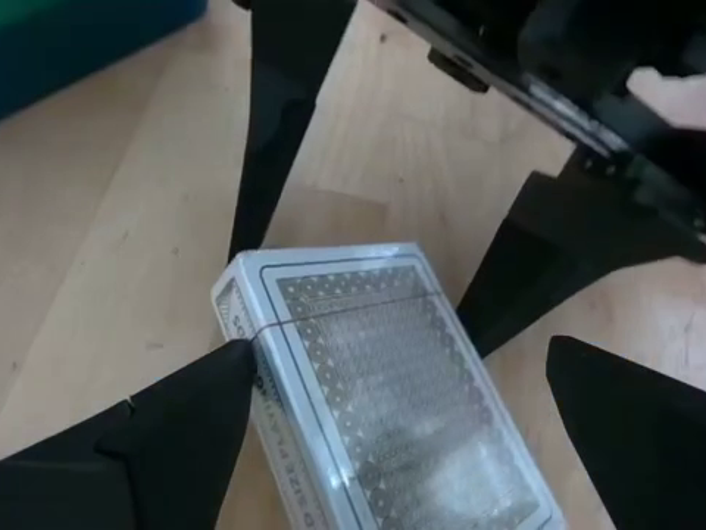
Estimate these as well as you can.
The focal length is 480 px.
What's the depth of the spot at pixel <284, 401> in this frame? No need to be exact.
10 centimetres.

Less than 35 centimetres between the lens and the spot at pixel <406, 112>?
Yes.

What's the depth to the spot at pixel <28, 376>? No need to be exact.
12 centimetres.

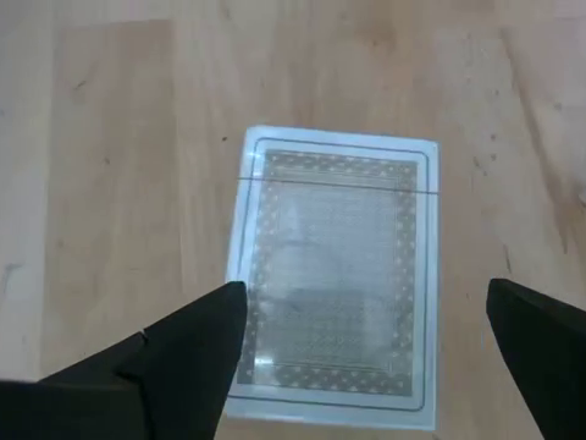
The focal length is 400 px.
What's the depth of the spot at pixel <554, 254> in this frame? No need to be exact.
14 centimetres.

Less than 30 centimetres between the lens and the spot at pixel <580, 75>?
Yes.

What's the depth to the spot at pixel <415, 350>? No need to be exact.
12 centimetres.

